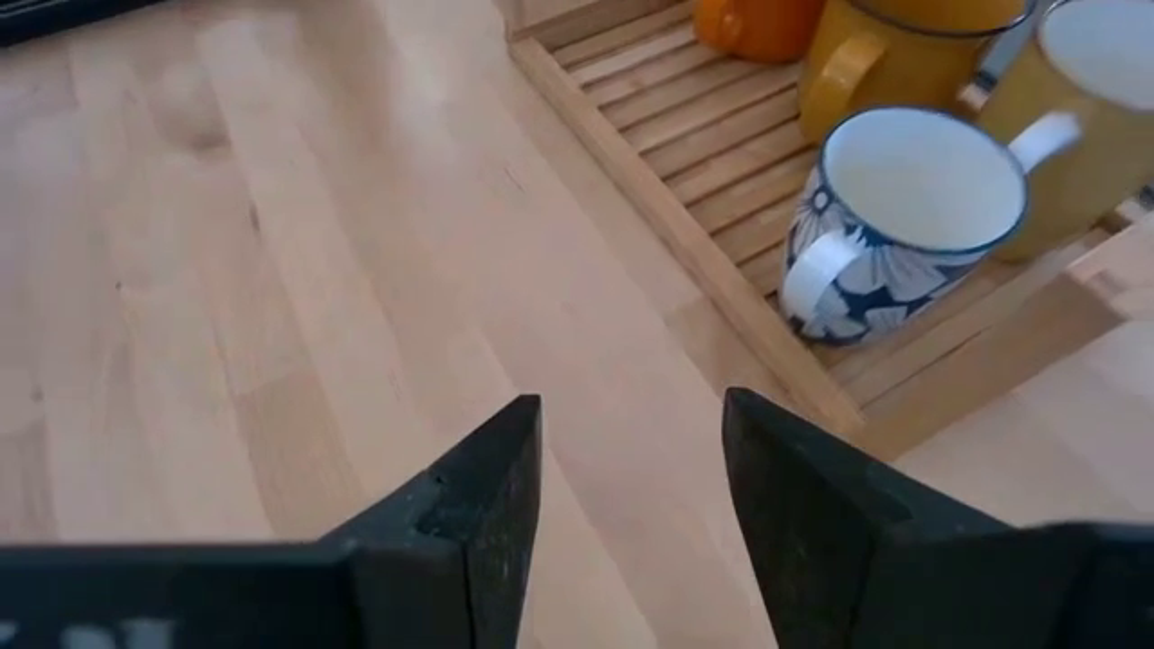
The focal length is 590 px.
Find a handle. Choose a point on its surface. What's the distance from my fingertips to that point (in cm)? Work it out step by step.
Where the fingertips would meet: at (635, 425), depth ≈ 10.9 cm
Handle: at (832, 253), depth ≈ 24.4 cm
Forward = object depth - fingertip depth = 24.4 - 10.9 = 13.5 cm
Right of the fingertips ≈ 9.6 cm
Down from the fingertips ≈ -4.9 cm
Total distance = sqrt(forward^2 + right^2 + down^2) = sqrt(13.5^2 + 9.6^2 + (-4.9)^2) = 17.3 cm
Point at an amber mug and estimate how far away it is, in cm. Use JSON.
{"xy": [760, 29], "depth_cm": 42.5}
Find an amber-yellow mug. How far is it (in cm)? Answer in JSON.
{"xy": [898, 47], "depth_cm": 32.9}
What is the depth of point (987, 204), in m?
0.24
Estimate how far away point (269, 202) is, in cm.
40.7
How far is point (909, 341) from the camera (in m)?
0.33
